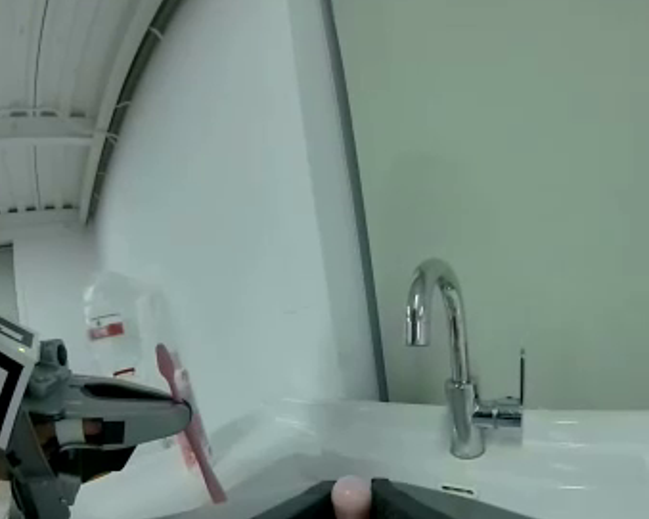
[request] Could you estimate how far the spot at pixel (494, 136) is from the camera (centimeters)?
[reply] 45.5cm
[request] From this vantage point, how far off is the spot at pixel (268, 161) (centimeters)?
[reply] 66.5cm
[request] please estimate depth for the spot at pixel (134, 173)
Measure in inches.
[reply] 59.2in
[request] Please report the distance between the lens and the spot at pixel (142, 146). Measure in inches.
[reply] 55.8in
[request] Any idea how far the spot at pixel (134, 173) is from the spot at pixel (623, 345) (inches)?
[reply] 78.9in
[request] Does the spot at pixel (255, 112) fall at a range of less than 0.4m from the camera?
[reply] No
